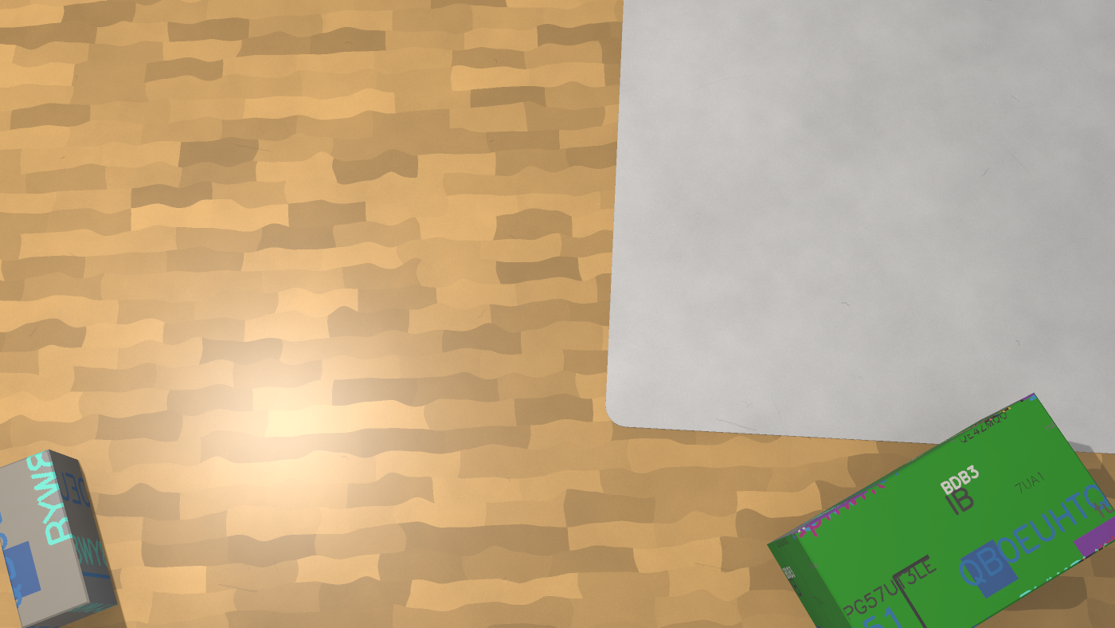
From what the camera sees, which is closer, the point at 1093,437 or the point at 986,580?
the point at 986,580

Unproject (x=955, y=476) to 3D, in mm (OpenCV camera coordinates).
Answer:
(172, 70, 482)

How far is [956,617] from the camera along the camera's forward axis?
46.6 centimetres

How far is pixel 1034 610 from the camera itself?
53.2 centimetres

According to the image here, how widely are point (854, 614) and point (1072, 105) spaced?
1.034ft

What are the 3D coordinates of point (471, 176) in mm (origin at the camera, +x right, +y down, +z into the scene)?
(-46, -73, 593)

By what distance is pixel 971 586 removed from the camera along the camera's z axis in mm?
469

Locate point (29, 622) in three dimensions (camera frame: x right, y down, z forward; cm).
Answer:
(-23.5, 13.7, 49.7)

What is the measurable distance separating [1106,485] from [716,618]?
0.204 meters

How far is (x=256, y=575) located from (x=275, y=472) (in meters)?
0.050

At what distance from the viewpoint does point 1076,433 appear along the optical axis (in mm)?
555

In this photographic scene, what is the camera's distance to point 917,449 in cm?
55.3

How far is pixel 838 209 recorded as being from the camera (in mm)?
587

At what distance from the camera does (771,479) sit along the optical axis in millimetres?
549

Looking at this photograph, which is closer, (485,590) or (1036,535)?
(1036,535)

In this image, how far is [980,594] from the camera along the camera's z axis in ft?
1.537

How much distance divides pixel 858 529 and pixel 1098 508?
10.4 cm

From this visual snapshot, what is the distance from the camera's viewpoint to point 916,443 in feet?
1.818

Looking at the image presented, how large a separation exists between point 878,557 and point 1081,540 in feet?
0.286

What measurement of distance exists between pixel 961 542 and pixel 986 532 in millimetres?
12

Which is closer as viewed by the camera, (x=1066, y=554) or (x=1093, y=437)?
(x=1066, y=554)
